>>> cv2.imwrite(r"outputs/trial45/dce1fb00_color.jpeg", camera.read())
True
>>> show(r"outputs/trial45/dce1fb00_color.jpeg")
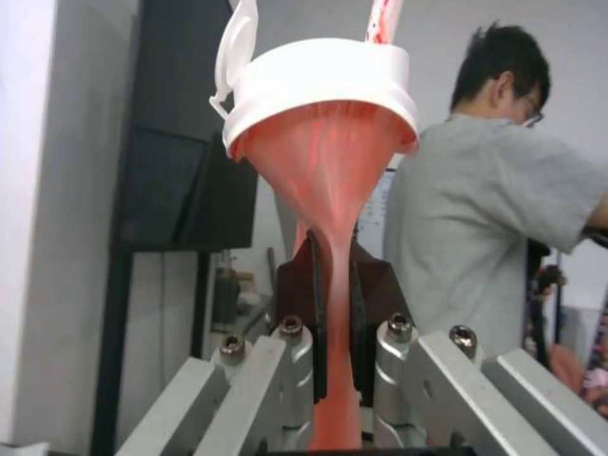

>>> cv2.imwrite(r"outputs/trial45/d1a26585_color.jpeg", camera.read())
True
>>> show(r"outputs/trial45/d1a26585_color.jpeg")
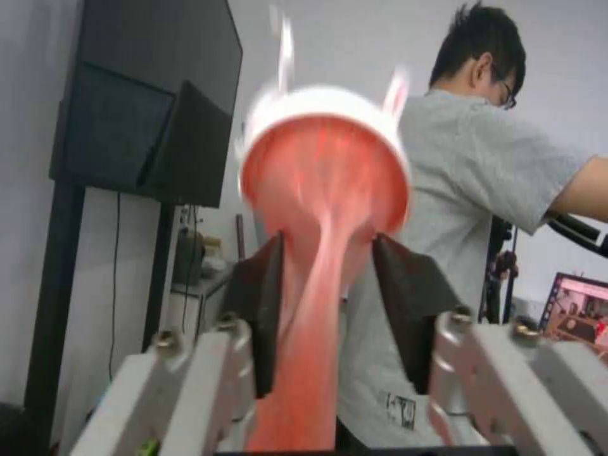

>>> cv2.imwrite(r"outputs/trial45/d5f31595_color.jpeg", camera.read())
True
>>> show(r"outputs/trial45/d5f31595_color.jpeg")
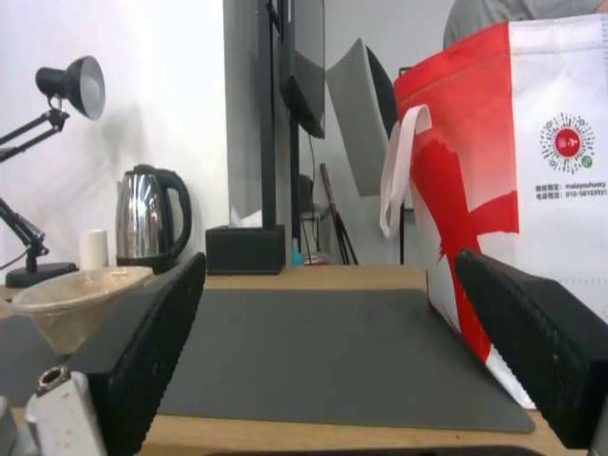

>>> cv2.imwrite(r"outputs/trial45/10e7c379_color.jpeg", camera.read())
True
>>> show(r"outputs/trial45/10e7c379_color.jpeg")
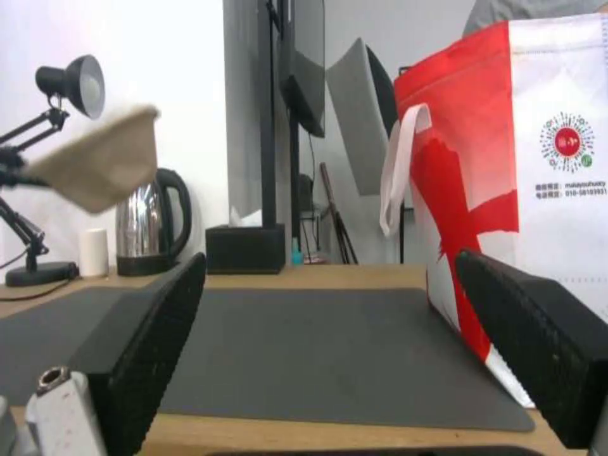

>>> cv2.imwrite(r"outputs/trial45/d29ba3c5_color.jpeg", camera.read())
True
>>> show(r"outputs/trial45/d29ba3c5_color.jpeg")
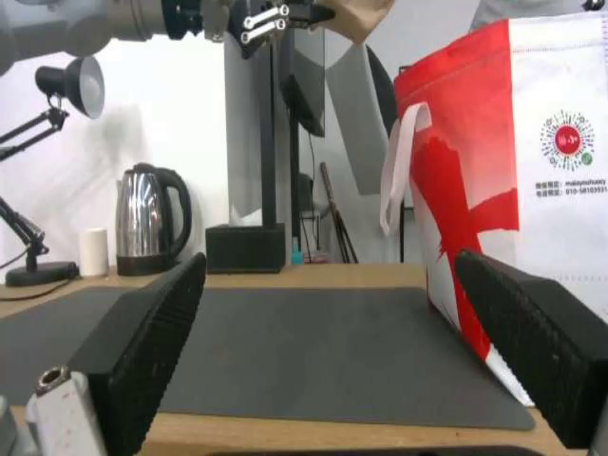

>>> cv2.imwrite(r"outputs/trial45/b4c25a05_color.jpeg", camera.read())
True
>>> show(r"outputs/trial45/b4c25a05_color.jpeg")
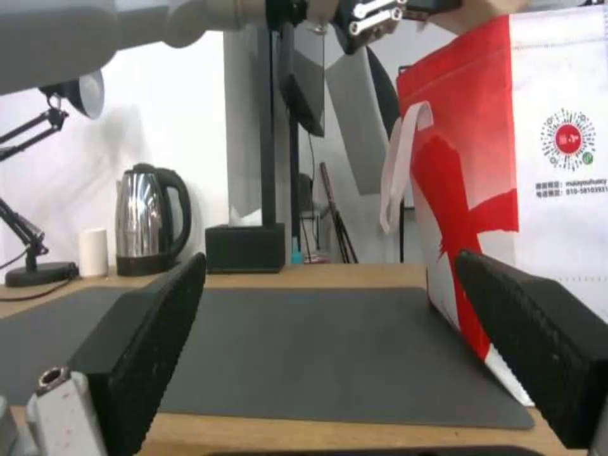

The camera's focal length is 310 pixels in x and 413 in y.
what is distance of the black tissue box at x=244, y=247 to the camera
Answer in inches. Approximately 32.8 inches.
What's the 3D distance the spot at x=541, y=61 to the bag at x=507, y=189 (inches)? About 3.8 inches.
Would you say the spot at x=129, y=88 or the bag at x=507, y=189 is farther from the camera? The more distant is the spot at x=129, y=88.
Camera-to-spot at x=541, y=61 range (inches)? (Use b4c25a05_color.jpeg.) Its depth is about 11.7 inches.
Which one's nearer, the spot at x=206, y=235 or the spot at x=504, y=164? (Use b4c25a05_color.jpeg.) The spot at x=504, y=164 sits closer.
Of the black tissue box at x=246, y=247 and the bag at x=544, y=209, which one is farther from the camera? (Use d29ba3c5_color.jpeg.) I'd go with the black tissue box.
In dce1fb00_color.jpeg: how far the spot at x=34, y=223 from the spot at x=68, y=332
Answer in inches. Just about 8.2 inches.
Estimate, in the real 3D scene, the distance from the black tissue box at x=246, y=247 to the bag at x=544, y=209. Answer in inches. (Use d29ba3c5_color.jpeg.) Close to 26.4 inches.
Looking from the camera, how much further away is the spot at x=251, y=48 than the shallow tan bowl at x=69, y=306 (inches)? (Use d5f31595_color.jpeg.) The spot at x=251, y=48 is 30.6 inches farther back.
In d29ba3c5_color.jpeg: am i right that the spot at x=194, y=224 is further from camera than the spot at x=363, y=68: no
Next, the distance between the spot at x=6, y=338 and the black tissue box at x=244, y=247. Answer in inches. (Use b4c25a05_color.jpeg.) Roughly 18.7 inches.
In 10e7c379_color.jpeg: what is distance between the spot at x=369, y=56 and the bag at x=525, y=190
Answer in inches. Straight line: 61.7 inches.
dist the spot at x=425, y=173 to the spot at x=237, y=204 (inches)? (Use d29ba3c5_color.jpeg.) That's roughly 28.8 inches.
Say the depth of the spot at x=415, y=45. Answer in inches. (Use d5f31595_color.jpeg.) It's roughly 109.9 inches from the lens.
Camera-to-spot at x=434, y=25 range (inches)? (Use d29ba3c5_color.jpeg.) Close to 105.2 inches.
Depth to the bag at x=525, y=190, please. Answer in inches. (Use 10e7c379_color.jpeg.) Around 11.6 inches.
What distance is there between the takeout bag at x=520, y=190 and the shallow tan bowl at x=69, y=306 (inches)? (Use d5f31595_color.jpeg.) It's about 19.8 inches.
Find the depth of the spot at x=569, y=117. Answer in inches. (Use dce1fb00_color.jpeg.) Approximately 91.2 inches.
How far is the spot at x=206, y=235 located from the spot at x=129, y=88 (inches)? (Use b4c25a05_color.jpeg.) About 18.5 inches apart.
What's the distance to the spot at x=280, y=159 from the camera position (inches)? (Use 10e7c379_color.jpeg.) I'd say 54.2 inches.
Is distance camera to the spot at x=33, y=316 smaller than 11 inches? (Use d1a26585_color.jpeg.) no
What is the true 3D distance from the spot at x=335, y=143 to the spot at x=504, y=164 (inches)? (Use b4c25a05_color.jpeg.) Somewhere around 121.7 inches.
